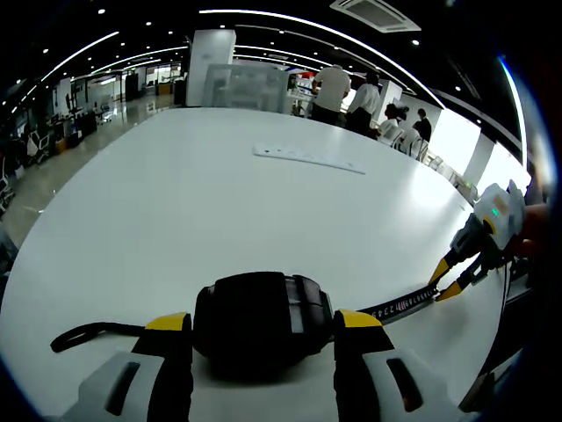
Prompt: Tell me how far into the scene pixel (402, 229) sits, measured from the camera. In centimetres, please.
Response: Around 29.6 centimetres.

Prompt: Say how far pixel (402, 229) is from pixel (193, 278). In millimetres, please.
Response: Estimated: 357 millimetres.

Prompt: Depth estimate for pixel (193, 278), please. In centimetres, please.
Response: Depth: 16.4 centimetres.

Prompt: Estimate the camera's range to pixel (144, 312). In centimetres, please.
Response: Its depth is about 12.6 centimetres.

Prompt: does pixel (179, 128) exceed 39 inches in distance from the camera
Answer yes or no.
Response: No

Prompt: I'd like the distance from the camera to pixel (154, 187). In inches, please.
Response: The depth is 9.8 inches.

